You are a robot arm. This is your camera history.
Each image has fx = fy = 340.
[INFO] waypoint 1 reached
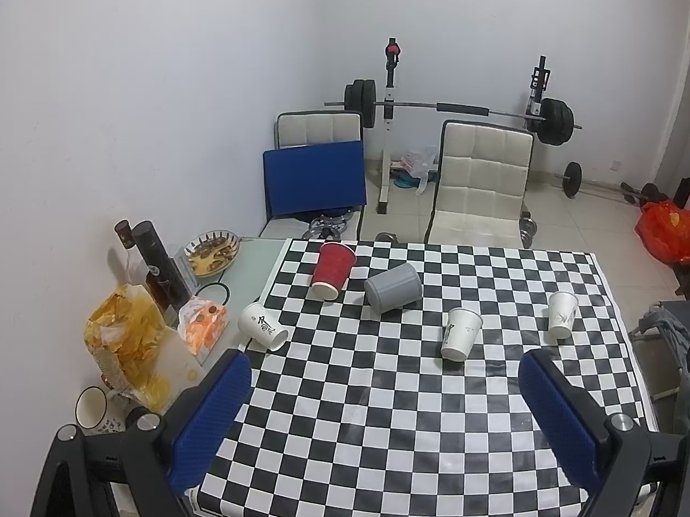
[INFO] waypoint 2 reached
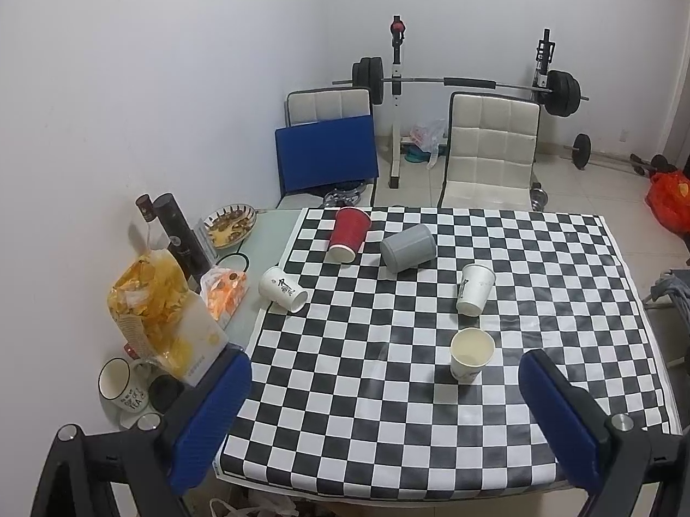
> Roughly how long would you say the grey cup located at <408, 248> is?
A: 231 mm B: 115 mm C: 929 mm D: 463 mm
B
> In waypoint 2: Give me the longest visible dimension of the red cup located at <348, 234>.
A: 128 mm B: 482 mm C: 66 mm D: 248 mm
A
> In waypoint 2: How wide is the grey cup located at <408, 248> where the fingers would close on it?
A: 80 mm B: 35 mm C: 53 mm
A
